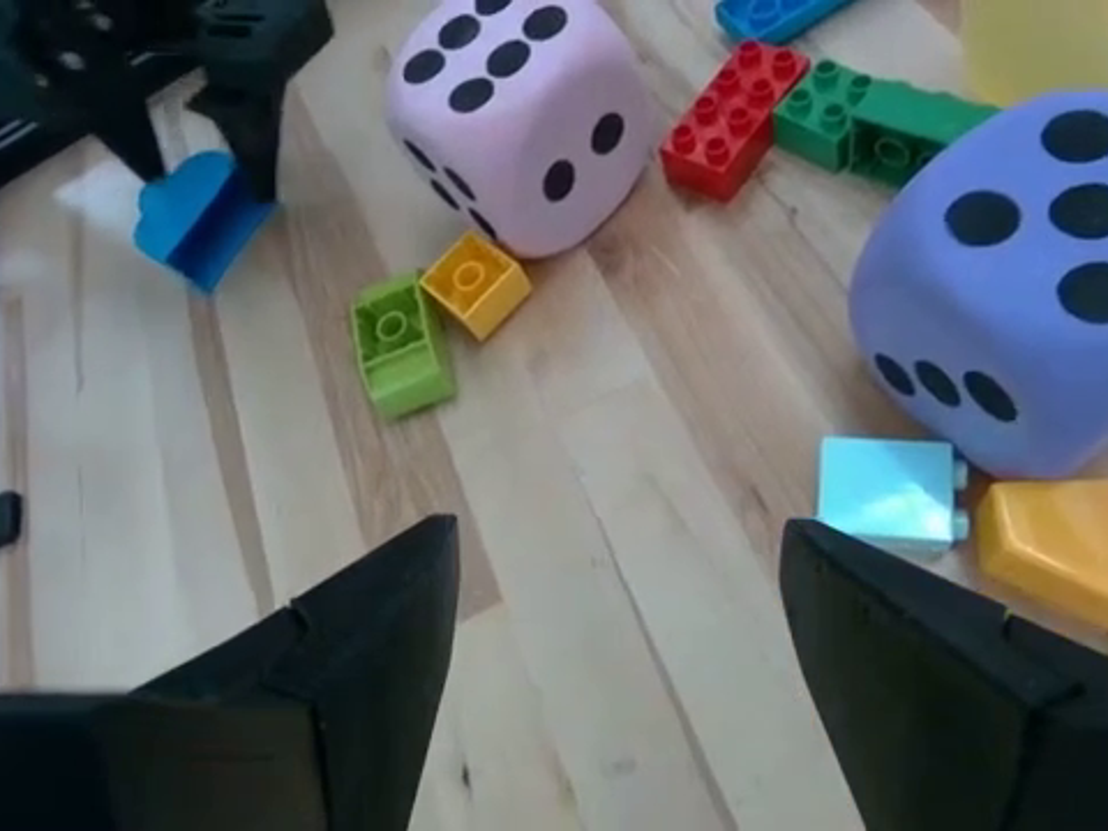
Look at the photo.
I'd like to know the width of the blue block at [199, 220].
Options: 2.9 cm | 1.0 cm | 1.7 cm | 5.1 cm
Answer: 5.1 cm
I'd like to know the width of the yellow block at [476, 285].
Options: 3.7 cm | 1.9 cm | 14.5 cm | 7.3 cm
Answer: 3.7 cm
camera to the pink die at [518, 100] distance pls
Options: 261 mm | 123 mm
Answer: 261 mm
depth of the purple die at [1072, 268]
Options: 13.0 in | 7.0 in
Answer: 7.0 in
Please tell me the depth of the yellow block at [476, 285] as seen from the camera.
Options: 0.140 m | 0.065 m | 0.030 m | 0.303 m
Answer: 0.303 m
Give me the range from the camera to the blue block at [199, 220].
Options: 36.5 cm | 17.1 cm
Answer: 36.5 cm
